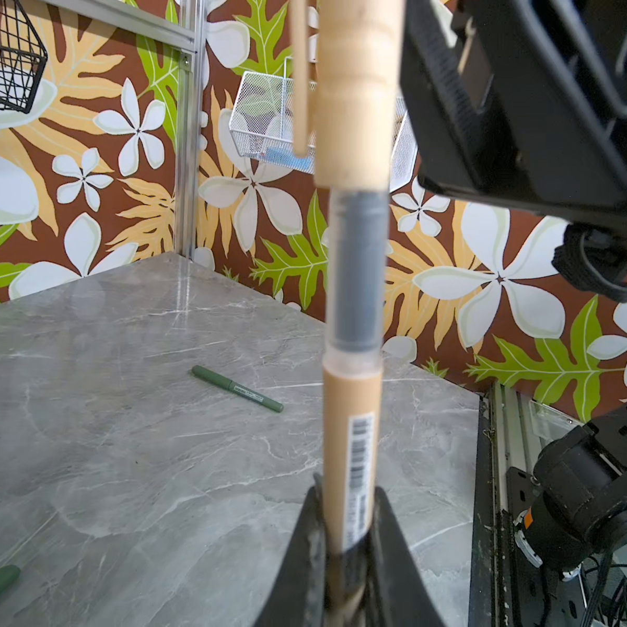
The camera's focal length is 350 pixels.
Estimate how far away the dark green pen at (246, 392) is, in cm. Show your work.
Physical size ≈ 14.0 cm
Edge pixels: (192, 368), (283, 408)
Size in pixels = √((283 − 192)² + (408 − 368)²) = 99 px
Distance = focal length × physical size / size in pixels = 350 × 14.0 / 99 = 49.5 cm
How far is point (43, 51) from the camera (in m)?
0.322
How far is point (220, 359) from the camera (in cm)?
53.5
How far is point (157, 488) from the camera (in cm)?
35.3
